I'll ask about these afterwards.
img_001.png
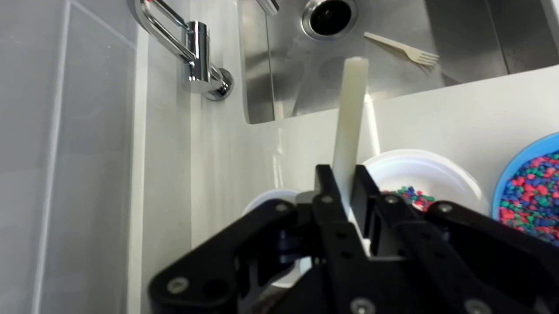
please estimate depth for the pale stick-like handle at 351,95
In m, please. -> ~0.150 metres
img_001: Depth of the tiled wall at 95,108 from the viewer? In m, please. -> ~0.359 metres
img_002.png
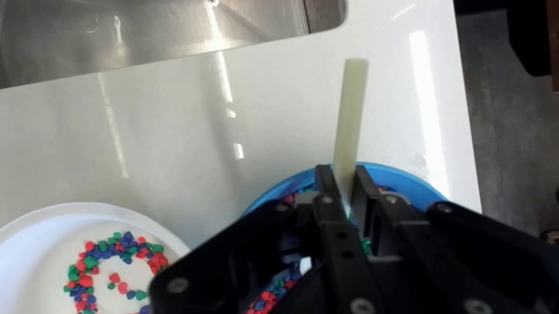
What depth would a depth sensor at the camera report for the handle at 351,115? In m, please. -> ~0.153 metres
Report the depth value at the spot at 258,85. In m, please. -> ~0.247 metres
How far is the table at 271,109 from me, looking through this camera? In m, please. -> ~0.249 metres
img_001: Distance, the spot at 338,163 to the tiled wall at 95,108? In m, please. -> ~0.314 metres
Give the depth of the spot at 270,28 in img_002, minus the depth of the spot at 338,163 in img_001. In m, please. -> 0.245 metres
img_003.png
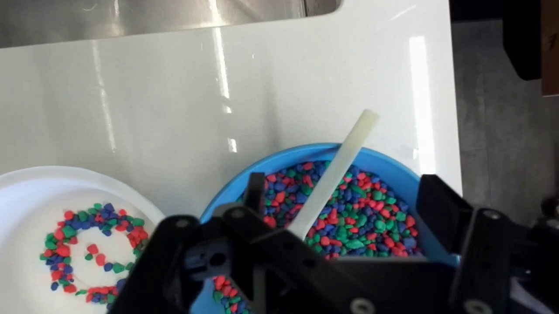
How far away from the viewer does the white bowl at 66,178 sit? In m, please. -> ~0.190 metres
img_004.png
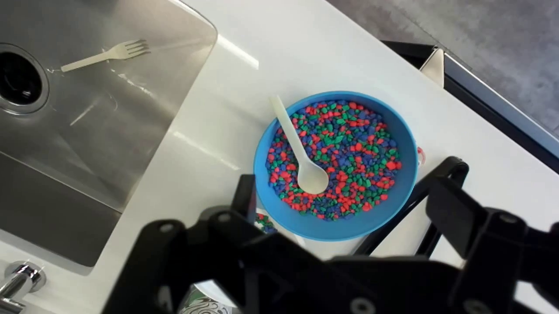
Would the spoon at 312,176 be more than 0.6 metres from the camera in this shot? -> no
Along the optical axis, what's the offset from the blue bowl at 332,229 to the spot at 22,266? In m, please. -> ~0.076 metres
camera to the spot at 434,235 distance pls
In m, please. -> ~0.446 metres
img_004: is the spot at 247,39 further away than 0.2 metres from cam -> yes
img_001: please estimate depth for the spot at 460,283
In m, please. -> ~0.075 metres
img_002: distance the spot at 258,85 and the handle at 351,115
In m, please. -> ~0.112 metres
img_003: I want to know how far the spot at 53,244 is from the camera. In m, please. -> ~0.240 metres
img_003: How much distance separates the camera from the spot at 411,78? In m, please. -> ~0.259 metres
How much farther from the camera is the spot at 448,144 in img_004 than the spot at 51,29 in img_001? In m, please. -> 0.081 metres
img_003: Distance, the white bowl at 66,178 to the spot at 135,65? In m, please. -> ~0.096 metres
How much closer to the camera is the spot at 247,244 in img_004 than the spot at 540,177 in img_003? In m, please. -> 1.155 metres
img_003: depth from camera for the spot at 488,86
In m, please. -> ~1.192 metres
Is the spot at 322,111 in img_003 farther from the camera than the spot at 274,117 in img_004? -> no
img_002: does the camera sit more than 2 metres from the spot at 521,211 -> no
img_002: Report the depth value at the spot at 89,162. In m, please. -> ~0.242 metres
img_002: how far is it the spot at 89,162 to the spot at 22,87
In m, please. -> ~0.070 metres
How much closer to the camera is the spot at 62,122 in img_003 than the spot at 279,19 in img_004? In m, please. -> 0.108 metres
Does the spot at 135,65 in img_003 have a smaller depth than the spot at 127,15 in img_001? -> yes
